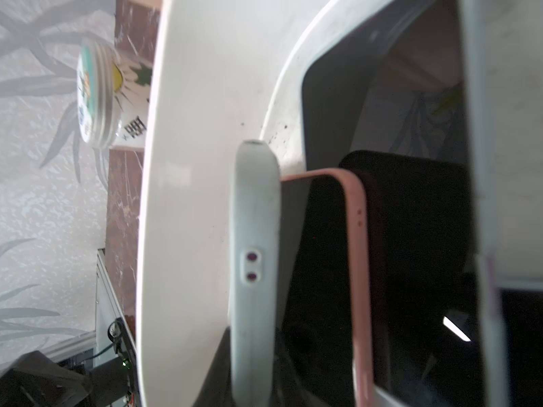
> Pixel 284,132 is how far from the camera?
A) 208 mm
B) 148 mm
B
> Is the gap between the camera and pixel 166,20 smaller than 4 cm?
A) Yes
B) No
B
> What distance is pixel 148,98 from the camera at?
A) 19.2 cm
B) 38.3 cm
A
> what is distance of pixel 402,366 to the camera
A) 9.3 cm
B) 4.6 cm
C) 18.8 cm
A
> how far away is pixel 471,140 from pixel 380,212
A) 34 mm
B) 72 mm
A
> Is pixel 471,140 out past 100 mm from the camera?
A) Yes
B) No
B
